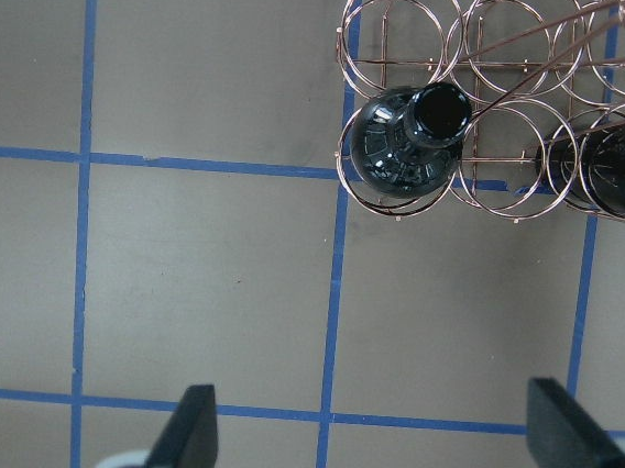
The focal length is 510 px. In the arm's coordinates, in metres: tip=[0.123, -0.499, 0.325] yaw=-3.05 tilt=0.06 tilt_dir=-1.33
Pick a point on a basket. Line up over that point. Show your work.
Basket: at (504, 85)
Spot straight below the gripper: (347, 253)
Offset right in the image ≈ 0.149 m
Offset up in the image ≈ 0.156 m
Image right, in the arm's axes = (cos(yaw), sin(yaw)) = (cos(-3.05), sin(-3.05)) = (-0.996, -0.091)
Image up, in the arm's axes = (-sin(yaw), cos(yaw)) = (0.091, -0.996)
Move = offset right * image right + offset up * image up = 0.149 * (-0.996, -0.091) + 0.156 * (0.091, -0.996) = (-0.134, -0.169) m
Goal = tip + move = (0.123, -0.499) + (-0.134, -0.169) = (-0.011, -0.668) m
Distance to move = sqrt((-0.134)^2 + (-0.169)^2) = 0.216 m
Lined up to begin with (within 0.02 m)? 0.216 >= 0.02, so no
